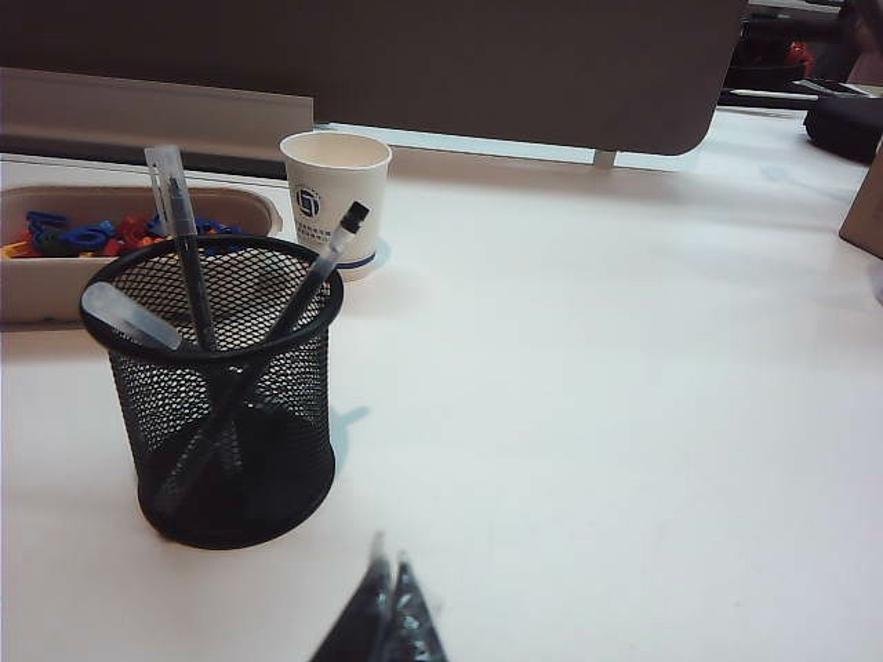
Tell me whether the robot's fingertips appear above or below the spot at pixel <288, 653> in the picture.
In the picture, the robot's fingertips are above the spot at pixel <288, 653>.
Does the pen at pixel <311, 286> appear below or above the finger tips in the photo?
The pen at pixel <311, 286> appears above the finger tips in the photo.
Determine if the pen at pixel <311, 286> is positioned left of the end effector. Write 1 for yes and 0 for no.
1
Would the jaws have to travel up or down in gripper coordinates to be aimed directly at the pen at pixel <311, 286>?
Shift down.
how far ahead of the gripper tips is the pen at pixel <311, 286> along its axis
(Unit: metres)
About 0.151 m, forward only.
